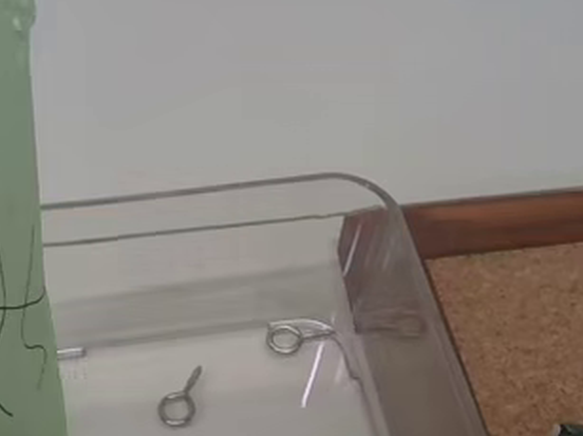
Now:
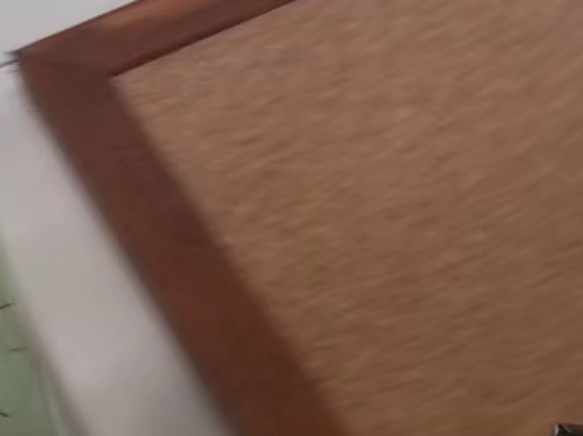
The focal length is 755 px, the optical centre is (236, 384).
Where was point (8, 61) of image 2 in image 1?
[339, 216]
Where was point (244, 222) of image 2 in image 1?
[508, 421]
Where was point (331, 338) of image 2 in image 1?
out of view
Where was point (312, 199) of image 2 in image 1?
[572, 420]
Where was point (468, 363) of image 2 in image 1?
out of view
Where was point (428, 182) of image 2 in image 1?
out of view
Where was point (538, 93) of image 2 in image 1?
out of view
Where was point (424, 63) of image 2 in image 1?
out of view
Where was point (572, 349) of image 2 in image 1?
out of view
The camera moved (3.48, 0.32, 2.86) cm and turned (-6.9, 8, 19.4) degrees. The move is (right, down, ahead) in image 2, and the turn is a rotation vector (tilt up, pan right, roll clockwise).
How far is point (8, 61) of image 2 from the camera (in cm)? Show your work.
Same point in image 1: (339, 216)
Lens distortion: small
Corrected for the turn = (339, 216) rotated by (6.9, -8, -19.4) degrees = (158, 112)
Parallax in x = 158 - 8 = 150 px
Pixels from centre = 158 - 236 = -78 px
Depth = (focal length * move right - pixels from centre * move ahead) / parallax = (755 * 3.48 - (-78) * 2.86) / 150 = (2627.4 - (-223.08)) / 150 = 2850.48 / 150 = 19.0 cm
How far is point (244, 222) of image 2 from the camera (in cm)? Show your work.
Same point in image 1: (508, 421)
Lens distortion: small
Corrected for the turn = (508, 421) rotated by (6.9, -8, -19.4) degrees = (379, 259)
Parallax in x = 379 - 244 = 135 px
Pixels from centre = 379 - 236 = 143 px
Depth = (focal length * move right - pixels from centre * move ahead) / parallax = (755 * 3.48 - 143 * 2.86) / 135 = (2627.4 - 408.98) / 135 = 2218.42 / 135 = 16.4 cm
